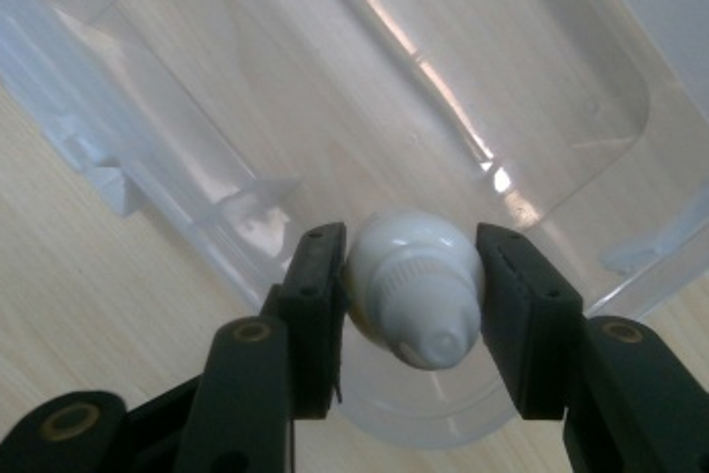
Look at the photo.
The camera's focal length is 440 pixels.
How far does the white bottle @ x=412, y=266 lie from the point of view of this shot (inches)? approx. 3.2in
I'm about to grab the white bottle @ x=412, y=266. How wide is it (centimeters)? approx. 2.6cm
